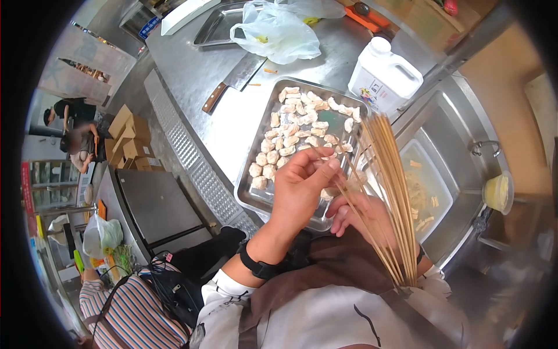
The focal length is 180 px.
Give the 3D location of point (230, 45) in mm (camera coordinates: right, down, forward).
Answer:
(-269, -530, 547)

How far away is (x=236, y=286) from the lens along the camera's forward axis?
0.251 m

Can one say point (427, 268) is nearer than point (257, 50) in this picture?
Yes

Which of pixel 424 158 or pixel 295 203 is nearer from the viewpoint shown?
pixel 295 203

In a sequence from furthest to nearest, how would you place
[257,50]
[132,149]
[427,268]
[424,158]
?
[132,149] > [424,158] > [257,50] > [427,268]

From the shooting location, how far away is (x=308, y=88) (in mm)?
505

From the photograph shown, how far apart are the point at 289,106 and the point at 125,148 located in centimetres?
184.4

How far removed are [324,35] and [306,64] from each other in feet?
0.565

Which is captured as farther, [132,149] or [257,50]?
[132,149]

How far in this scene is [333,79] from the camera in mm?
507

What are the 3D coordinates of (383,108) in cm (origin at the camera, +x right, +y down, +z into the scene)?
(23.8, -18.7, 42.6)

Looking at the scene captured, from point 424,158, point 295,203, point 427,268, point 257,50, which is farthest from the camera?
point 424,158

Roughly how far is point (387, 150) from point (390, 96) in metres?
0.223

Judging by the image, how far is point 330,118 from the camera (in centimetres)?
50.8

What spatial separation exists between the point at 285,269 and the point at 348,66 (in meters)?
0.607

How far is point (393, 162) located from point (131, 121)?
227.0 cm

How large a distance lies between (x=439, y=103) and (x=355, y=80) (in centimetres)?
44.1

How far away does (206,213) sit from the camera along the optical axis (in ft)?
4.948

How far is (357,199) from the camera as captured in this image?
251 mm

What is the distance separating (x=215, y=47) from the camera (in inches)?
21.54

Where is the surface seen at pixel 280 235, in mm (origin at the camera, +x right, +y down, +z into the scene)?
(-22, 76, 223)

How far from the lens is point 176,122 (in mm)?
1513

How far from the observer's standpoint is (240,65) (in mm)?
525
